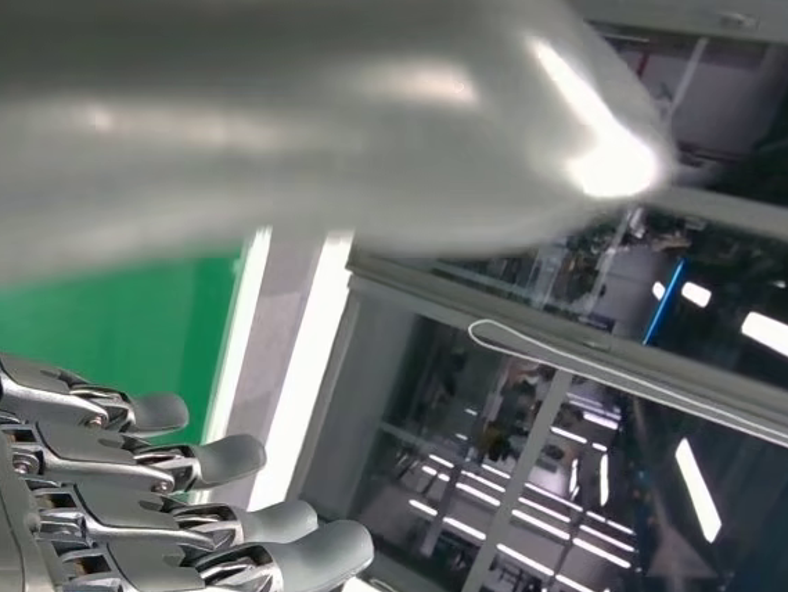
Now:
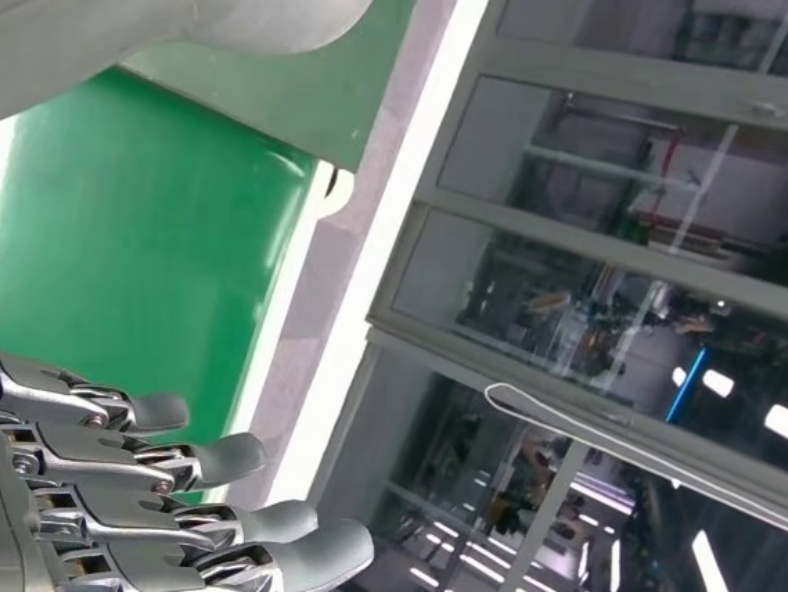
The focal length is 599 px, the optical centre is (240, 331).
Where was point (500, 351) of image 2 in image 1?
[481, 286]
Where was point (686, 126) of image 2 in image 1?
[657, 39]
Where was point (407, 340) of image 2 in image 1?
[388, 284]
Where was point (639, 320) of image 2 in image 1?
[617, 241]
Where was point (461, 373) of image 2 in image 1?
[444, 313]
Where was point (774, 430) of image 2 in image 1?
[750, 336]
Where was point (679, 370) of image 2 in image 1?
[658, 285]
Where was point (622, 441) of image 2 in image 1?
[604, 366]
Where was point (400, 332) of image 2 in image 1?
[381, 276]
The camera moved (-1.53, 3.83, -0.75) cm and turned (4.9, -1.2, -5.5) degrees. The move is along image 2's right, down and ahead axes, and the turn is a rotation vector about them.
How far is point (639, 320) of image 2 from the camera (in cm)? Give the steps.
Match in image 1: (617, 241)
Lens distortion: small
With the camera's turn undone = (617, 241) rotated by (-4.9, 1.2, 5.5) degrees = (637, 329)
Shift in y = 329 - 320 = 9 px, too small to triangulate
Depth by eye ~ 235.0 cm
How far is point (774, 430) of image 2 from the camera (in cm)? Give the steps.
Match in image 1: (750, 336)
Lens distortion: too large to triangulate
Depth by eye ~ 212.1 cm
